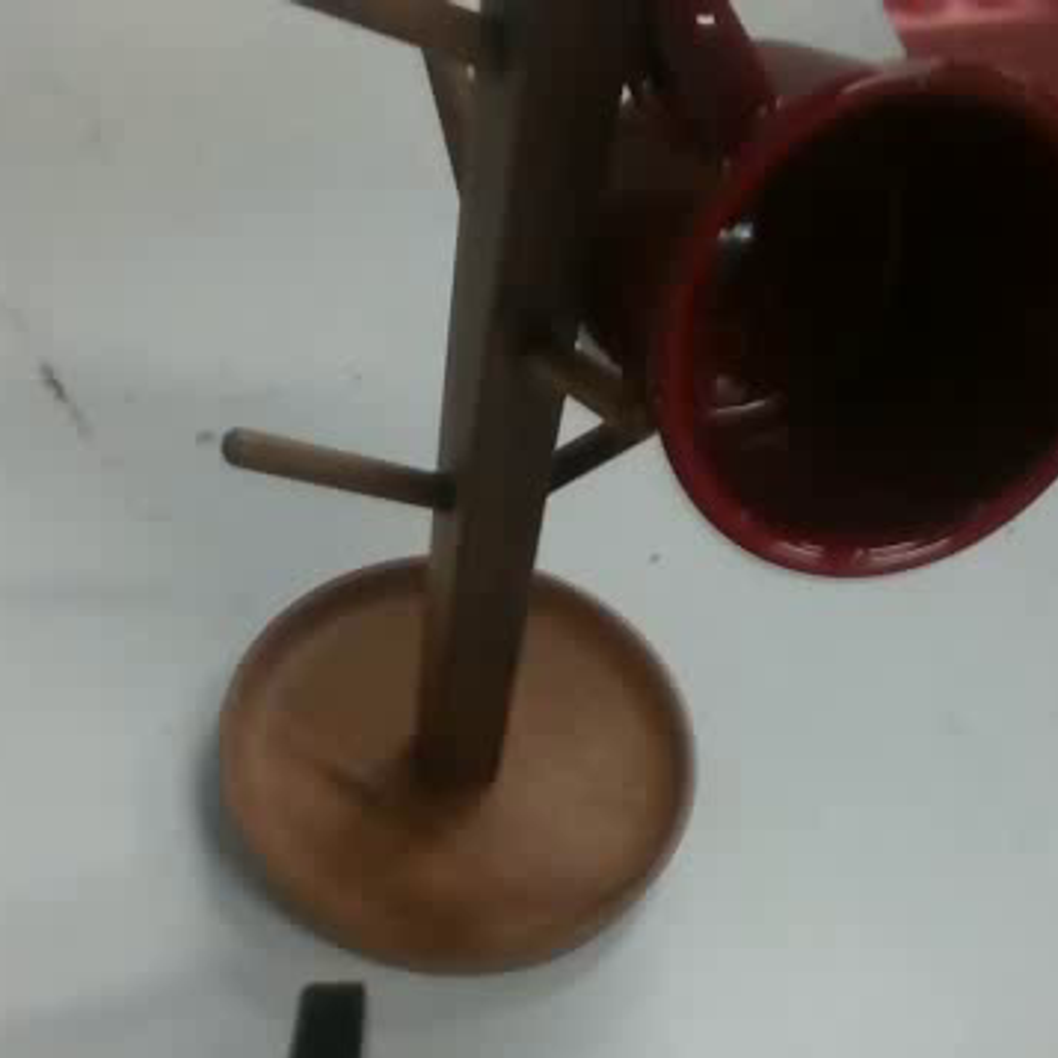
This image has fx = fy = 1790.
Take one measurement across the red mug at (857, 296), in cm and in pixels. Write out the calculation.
True size: about 9.6 cm
Edges: (790, 567), (916, 64)
Size in pixels = sqrt((916 - 790)^2 + (567 - 64)^2) = 519 px
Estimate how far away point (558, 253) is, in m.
0.372
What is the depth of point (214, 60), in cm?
77.5
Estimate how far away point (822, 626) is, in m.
0.617
